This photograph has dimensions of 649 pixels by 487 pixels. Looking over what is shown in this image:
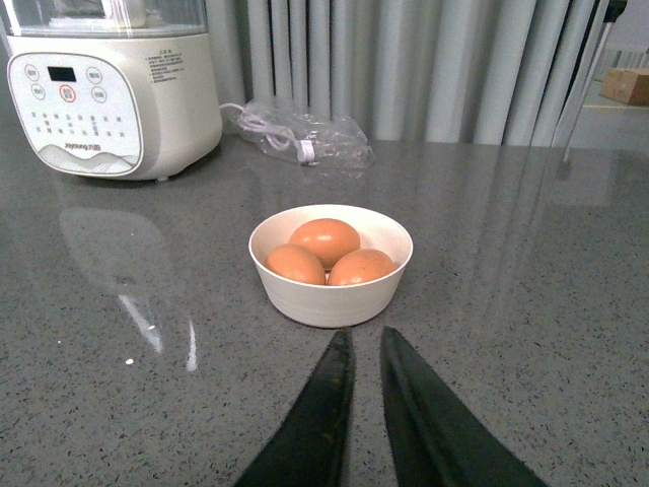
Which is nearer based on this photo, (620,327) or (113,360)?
(113,360)

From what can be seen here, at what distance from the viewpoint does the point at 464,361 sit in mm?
259

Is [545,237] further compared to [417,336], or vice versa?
[545,237]

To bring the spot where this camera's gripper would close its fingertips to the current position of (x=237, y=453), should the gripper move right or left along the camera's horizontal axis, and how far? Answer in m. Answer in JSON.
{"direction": "left", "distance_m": 0.053}

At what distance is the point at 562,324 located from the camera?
29.2 centimetres

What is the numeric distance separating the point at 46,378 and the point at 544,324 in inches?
13.12

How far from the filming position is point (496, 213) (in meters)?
0.454

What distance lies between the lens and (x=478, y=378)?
247 mm

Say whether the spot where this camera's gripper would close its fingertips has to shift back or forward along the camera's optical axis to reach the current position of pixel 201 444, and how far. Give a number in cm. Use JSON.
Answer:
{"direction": "forward", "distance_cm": 10.7}

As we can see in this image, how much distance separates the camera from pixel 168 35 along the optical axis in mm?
445

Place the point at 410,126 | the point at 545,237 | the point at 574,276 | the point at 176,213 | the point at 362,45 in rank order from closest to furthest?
the point at 574,276
the point at 545,237
the point at 176,213
the point at 362,45
the point at 410,126

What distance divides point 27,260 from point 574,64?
757 millimetres

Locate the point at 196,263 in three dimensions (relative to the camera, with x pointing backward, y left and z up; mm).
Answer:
(-357, 114, -13)

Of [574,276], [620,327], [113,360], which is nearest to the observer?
[113,360]

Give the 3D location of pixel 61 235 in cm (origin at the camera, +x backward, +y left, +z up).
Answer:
(-39.6, 26.1, 1.3)

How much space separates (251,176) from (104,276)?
0.834 feet

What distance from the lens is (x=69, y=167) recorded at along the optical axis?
48.1 cm

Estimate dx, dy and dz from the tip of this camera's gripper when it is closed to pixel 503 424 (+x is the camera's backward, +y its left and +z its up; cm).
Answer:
(-12.0, -9.0, -7.4)

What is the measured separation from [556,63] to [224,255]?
59.1 centimetres

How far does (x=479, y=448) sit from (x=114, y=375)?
0.245m

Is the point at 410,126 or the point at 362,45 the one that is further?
the point at 410,126

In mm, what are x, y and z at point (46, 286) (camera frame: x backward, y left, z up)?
(-325, 227, -31)

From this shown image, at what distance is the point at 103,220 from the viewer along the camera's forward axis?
42.7 cm

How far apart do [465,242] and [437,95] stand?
0.381m

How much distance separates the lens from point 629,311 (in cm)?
30.5

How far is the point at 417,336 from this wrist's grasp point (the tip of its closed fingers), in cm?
19.1

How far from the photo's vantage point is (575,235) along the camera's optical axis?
0.408 meters
